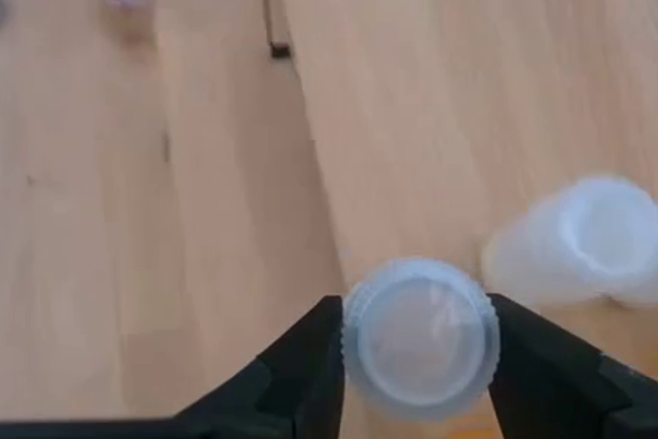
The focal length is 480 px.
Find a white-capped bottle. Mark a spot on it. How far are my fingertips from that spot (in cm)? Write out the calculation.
Where the fingertips would meet: at (420, 321), depth ~ 10.9 cm
White-capped bottle: at (420, 338), depth ~ 9.5 cm
Forward = object depth - fingertip depth = 9.5 - 10.9 = -1.4 cm
Right of the fingertips ~ -0.1 cm
Down from the fingertips ~ 0.1 cm
Total distance = sqrt(forward**2 + right**2 + down**2) = sqrt((-1.4)**2 + (-0.1)**2 + 0.1**2) = 1.4 cm
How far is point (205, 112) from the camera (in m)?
0.337
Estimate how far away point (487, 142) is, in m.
0.191
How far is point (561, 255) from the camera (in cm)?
12.5
